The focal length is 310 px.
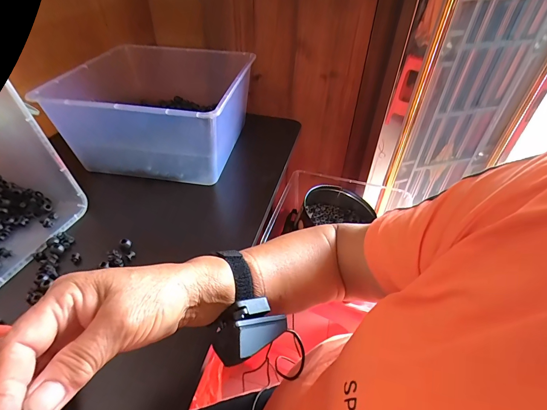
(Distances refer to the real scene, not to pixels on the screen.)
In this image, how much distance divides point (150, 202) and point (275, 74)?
0.434 metres

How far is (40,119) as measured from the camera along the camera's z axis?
1.615 feet

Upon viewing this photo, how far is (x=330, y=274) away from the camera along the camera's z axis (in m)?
0.344

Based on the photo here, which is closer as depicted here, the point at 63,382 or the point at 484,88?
the point at 63,382

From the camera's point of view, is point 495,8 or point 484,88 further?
point 484,88

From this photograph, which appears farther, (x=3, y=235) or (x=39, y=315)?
(x=3, y=235)

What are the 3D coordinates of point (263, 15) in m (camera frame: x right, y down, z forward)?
(-0.021, -0.399, 0.653)

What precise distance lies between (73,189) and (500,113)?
38.40 inches

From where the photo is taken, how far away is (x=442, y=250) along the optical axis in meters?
0.214

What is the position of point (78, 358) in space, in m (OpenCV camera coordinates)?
(-0.110, 0.087, 0.175)

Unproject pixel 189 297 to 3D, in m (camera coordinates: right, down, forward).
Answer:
(-0.064, 0.071, 0.236)

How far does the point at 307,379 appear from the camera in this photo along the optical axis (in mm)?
346

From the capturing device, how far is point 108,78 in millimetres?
617

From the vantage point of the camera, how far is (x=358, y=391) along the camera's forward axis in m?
0.209

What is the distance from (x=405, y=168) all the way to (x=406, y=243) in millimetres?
655

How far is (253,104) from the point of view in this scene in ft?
2.660

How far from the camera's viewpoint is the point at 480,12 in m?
0.589

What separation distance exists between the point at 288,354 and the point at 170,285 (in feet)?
1.445

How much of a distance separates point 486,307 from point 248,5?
0.682m

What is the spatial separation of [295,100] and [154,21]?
1.505ft

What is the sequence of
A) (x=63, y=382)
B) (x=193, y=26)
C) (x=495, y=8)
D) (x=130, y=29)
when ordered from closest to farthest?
1. (x=63, y=382)
2. (x=495, y=8)
3. (x=193, y=26)
4. (x=130, y=29)

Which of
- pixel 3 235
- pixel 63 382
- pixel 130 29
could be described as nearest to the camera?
pixel 63 382

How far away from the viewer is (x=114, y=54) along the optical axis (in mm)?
615
